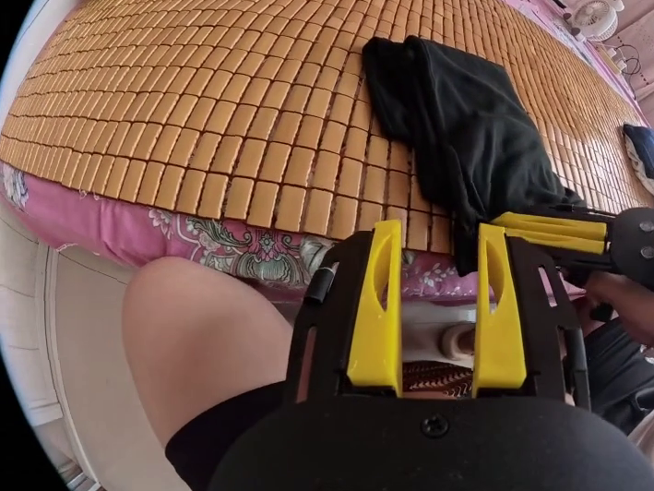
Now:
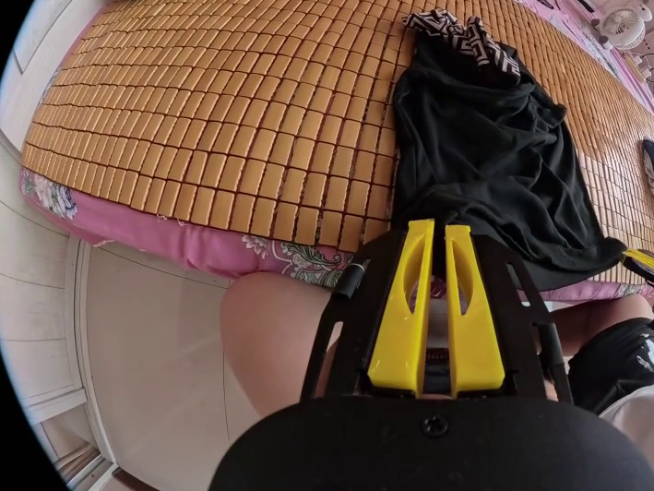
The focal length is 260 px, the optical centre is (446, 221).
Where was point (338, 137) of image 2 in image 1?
[266, 99]
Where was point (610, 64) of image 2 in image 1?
[583, 54]
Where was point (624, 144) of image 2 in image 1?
[603, 127]
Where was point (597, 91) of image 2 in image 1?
[571, 75]
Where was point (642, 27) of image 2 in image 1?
[614, 17]
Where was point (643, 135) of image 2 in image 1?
[622, 121]
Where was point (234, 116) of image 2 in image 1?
[164, 86]
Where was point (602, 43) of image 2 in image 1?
[575, 35]
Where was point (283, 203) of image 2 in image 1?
[195, 170]
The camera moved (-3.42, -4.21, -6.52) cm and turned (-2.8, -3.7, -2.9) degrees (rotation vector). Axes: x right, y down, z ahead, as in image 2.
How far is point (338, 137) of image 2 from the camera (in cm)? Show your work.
Same point in image 1: (266, 99)
Lens distortion: too large to triangulate
Depth by eye ≈ 27.1 cm
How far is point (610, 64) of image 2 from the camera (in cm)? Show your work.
Same point in image 1: (583, 54)
Lens distortion: too large to triangulate
Depth by eye ≈ 86.1 cm
